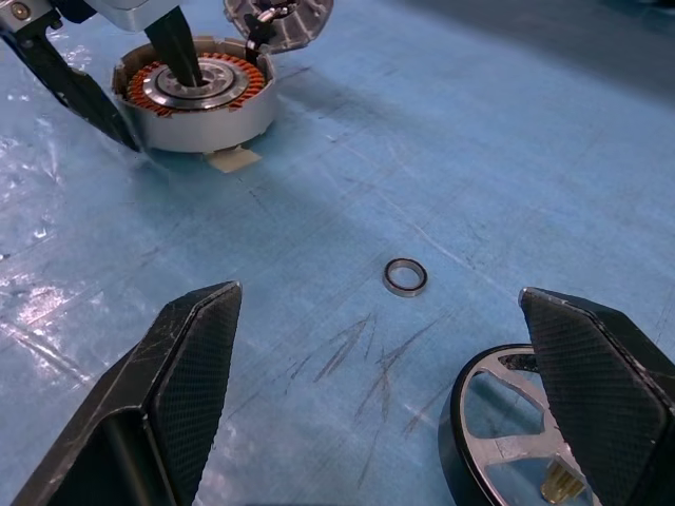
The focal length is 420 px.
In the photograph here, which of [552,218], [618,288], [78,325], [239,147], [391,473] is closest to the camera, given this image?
[391,473]

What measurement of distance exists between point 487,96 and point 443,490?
0.275 meters

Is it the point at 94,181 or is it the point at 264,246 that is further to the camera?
the point at 94,181

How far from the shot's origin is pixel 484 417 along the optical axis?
153 mm

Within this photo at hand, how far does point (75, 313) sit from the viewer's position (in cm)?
17.1

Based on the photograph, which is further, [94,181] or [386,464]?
[94,181]

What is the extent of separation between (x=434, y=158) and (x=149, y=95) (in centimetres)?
17.2

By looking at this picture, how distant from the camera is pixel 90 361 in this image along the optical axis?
158 mm

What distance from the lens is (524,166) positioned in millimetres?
255

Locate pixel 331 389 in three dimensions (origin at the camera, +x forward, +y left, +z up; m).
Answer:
(0.156, 0.000, -0.051)

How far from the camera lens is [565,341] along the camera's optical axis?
0.275 feet

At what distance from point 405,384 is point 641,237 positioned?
6.28 inches

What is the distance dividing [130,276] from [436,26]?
36.4cm

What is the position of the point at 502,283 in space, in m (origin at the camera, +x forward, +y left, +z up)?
(0.193, -0.080, -0.014)

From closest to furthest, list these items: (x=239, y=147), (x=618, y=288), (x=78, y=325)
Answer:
(x=78, y=325)
(x=618, y=288)
(x=239, y=147)

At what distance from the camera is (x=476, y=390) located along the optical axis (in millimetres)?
159

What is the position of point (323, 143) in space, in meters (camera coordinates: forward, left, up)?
(0.261, 0.005, 0.069)

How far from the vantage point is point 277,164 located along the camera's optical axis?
24.4 cm

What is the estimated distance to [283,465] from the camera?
0.136 metres

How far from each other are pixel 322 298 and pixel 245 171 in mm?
98

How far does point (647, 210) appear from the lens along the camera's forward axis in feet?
0.761

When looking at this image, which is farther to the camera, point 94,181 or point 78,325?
point 94,181

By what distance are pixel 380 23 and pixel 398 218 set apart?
0.872ft
